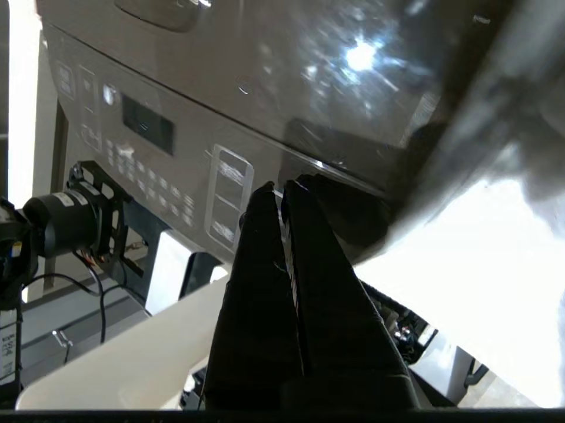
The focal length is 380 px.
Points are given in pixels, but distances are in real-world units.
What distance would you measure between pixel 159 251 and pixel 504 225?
0.37 m

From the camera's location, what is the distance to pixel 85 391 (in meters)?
0.24

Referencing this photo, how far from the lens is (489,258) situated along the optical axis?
0.27 m

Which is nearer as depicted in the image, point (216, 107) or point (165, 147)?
point (216, 107)

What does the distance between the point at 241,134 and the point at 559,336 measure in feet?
0.84

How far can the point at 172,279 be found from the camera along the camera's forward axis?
458 mm

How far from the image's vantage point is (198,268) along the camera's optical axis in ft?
1.44

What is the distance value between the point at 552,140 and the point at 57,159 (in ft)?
2.64

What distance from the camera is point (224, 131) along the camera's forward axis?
0.16m

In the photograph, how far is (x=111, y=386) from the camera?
0.811ft

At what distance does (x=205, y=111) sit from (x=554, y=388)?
0.977 feet

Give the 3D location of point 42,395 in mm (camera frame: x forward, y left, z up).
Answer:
(225, 152, -117)

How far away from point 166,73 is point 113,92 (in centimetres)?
5.1

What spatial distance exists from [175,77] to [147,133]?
0.04 m

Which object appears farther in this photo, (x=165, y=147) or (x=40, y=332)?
(x=40, y=332)

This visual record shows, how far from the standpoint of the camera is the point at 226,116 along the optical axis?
0.498 ft

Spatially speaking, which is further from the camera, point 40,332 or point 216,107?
point 40,332

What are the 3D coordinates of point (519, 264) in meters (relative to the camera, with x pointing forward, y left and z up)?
(0.264, -0.159, -0.035)

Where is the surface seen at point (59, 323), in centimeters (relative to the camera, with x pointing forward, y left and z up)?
(95.1, 59.2, -29.8)

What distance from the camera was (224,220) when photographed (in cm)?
17.8

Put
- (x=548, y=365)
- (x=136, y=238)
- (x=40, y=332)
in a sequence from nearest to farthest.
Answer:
(x=548, y=365) < (x=136, y=238) < (x=40, y=332)

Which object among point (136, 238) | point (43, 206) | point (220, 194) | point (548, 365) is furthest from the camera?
point (136, 238)

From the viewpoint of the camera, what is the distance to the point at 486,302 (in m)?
0.28
